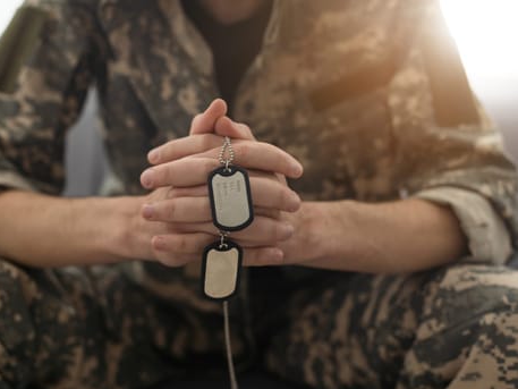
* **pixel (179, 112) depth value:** 100 centimetres
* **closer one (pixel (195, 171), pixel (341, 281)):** Pixel (195, 171)
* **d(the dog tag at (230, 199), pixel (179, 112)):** 28 centimetres
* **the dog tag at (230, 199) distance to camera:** 75 centimetres
